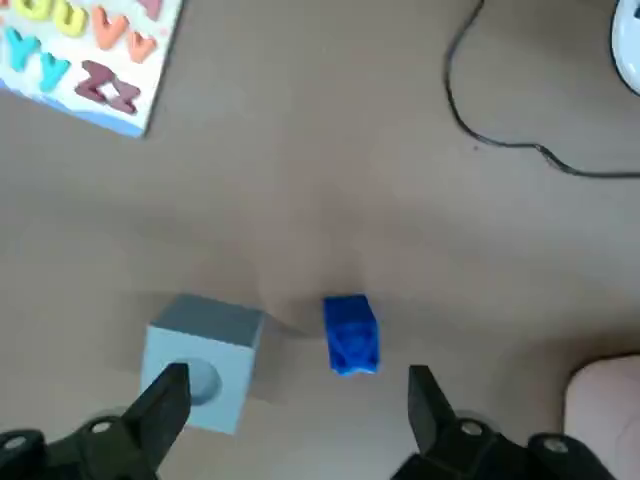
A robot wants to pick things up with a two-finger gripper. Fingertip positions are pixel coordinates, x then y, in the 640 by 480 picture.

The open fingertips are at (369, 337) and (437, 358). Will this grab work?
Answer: No

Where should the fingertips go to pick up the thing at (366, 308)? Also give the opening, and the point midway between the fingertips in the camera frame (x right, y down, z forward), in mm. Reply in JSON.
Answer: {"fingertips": [[315, 340], [388, 335]], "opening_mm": 67, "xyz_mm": [28, 86, 358]}

